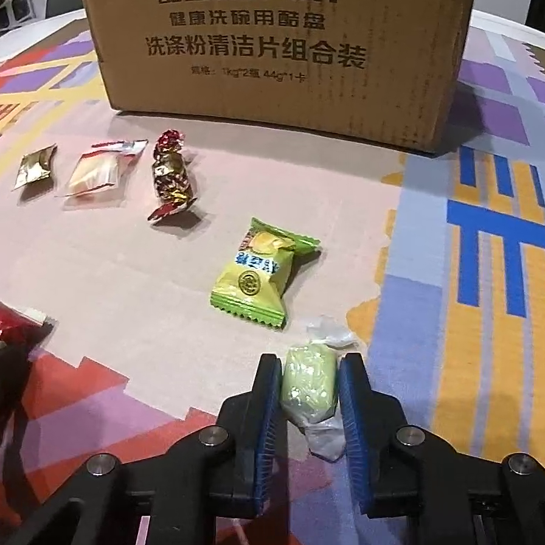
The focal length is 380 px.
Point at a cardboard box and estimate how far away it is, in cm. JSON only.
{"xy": [312, 0], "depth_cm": 14.7}
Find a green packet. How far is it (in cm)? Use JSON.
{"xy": [251, 282], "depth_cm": 14.0}
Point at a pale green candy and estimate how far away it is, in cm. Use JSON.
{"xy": [309, 398], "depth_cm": 11.3}
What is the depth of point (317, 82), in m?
0.184
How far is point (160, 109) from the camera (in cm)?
22.7
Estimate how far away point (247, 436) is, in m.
0.075
